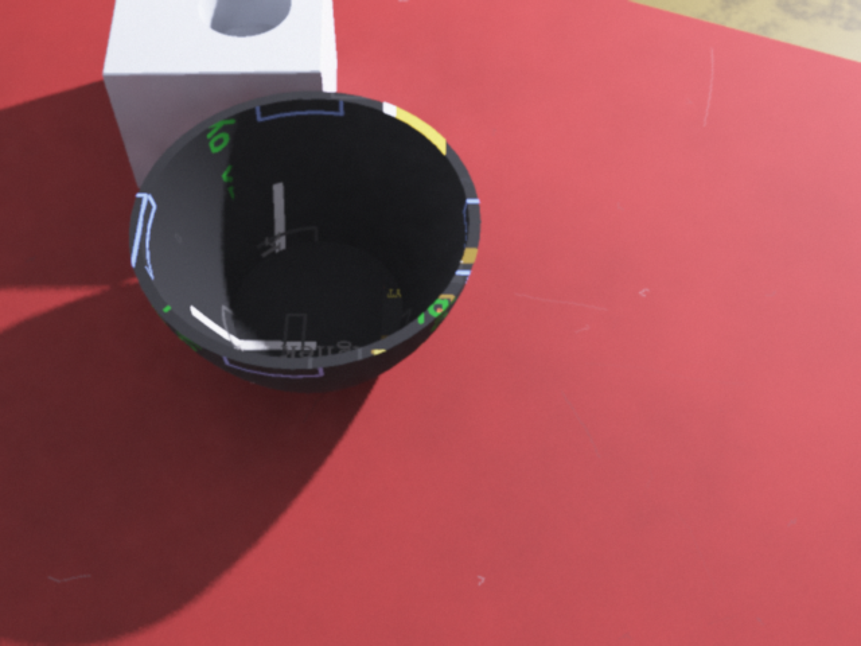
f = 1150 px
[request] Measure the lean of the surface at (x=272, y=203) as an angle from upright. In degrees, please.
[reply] ~28 deg
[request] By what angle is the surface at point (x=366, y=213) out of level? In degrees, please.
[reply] ~60 deg
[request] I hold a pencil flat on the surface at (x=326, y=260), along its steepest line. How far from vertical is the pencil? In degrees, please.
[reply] ~90 deg
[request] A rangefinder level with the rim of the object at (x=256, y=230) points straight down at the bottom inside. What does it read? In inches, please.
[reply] ~1.7 inches
